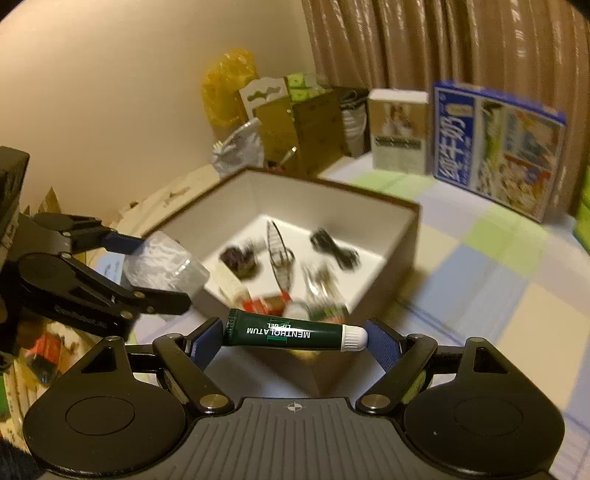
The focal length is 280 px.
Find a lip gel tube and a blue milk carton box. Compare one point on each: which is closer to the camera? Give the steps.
Lip gel tube: at (244, 329), depth ≈ 13.8 cm
Blue milk carton box: at (498, 145), depth ≈ 39.4 cm
Comparison: 13.8 < 39.4
Closer: lip gel tube
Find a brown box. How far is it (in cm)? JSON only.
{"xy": [375, 224], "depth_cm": 39.8}
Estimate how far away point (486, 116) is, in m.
0.380
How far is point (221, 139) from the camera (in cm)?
164.5
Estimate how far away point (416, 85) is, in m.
1.262
